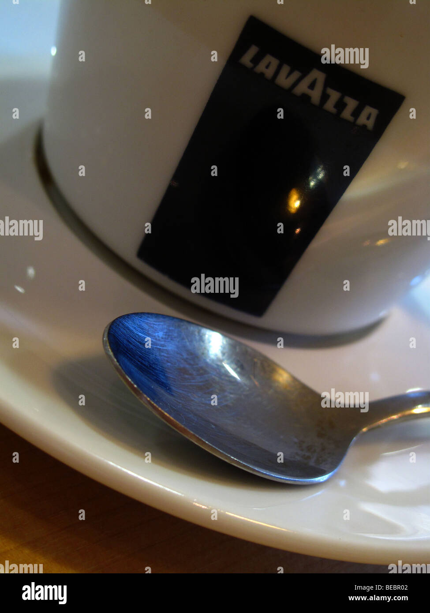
What's the distance between the lavazza text @ <309, 87> and the black rectangular logo @ <265, 166>, in cm?

1.5 centimeters.

What's the distance between the scratched spoon bowl @ <240, 398> and the spot at pixel <31, 359>?
(A) 6.4 centimeters (B) 12.0 centimeters (C) 3.4 centimeters

C

What's the distance between the spot at pixel <256, 166> and the spot at pixel <304, 339>?
(A) 1.7 centimeters (B) 2.7 centimeters (C) 6.2 centimeters (D) 4.0 centimeters

D

What's the z-distance of the black rectangular logo from the camera?
(A) 27.4 centimeters (B) 13.4 centimeters (C) 6.6 centimeters (D) 3.2 centimeters

B

Tell me which of the spot at pixel <304, 339> and the spot at pixel <256, 166> is more distant from the lens.
(A) the spot at pixel <304, 339> (B) the spot at pixel <256, 166>

A

Depth of the lavazza text from the viewer?
(A) 12.5 centimeters (B) 5.8 centimeters

A

How far into the scene is the scratched spoon bowl @ <240, 398>, counting from the camera?
(A) 27.7 centimeters (B) 13.7 centimeters

B

